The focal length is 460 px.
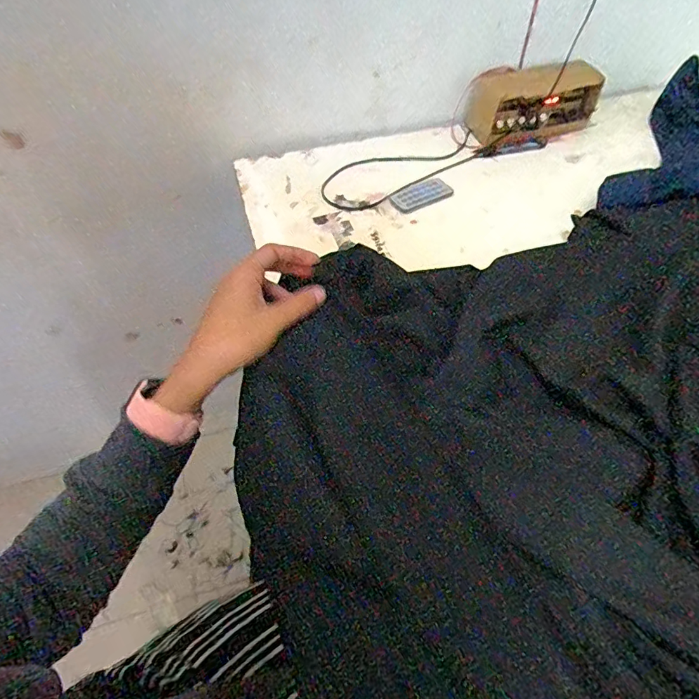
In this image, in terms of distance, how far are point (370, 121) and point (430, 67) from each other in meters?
0.113

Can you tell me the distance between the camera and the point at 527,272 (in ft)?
1.576

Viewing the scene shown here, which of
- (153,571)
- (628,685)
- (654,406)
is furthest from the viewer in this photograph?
(153,571)

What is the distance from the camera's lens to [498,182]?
0.647 m

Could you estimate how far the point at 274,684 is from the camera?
424 millimetres

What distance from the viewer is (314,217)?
2.018ft

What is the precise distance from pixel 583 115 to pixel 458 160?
216mm

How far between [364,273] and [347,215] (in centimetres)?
19.8

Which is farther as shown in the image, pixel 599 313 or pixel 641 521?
pixel 599 313

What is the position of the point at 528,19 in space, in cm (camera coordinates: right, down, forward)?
(25.5, -47.2, 66.3)

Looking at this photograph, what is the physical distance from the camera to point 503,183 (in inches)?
25.38

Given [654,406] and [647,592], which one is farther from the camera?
[654,406]

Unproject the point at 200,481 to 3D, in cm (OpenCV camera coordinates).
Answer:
(-37.3, 32.9, 115.9)

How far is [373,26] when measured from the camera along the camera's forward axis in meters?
0.621

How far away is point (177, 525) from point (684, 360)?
3.509ft

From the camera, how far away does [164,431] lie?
1.165 ft

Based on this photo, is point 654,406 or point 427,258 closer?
point 654,406

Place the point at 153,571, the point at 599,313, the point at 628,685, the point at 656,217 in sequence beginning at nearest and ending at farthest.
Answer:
the point at 628,685 → the point at 599,313 → the point at 656,217 → the point at 153,571

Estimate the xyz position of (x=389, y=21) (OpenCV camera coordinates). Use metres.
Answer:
(0.054, -0.441, 0.625)

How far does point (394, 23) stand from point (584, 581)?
0.688 m

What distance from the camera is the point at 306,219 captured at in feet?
2.012

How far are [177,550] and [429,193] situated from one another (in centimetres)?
94.9

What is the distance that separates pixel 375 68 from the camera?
2.192 ft
